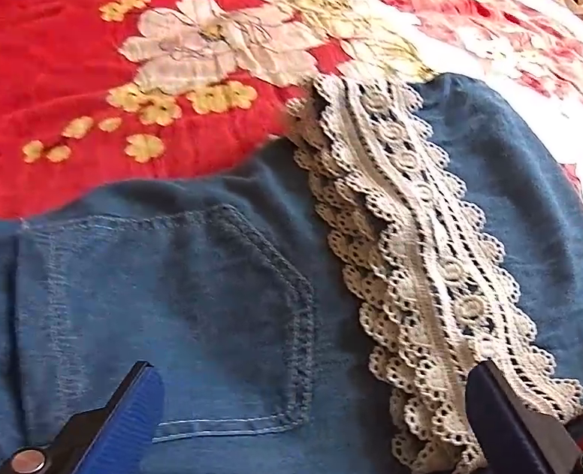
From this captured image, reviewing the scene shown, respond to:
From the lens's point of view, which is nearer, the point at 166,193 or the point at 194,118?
the point at 166,193

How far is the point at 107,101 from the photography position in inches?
11.12

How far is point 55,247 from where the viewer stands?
0.16 metres

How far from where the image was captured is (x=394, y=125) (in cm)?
22.4

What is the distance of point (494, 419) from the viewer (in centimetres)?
9.1

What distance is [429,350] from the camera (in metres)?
0.17

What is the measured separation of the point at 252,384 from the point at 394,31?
35.0cm

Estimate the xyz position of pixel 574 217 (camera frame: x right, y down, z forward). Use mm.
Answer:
(163, -13, 232)

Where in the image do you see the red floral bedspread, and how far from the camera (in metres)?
[27, 89], 0.287 metres

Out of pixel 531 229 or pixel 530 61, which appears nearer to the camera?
pixel 531 229

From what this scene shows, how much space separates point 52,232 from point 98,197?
34mm

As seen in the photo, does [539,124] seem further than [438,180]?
Yes

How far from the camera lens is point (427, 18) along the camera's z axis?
1.432 ft

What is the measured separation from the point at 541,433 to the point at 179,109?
0.26 m

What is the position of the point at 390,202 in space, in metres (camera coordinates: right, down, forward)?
(0.042, -0.015, 0.192)

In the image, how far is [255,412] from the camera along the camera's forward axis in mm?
157

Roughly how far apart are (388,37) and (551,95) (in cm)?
15.4

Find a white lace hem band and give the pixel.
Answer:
[425,269]

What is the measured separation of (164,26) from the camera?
0.35 meters
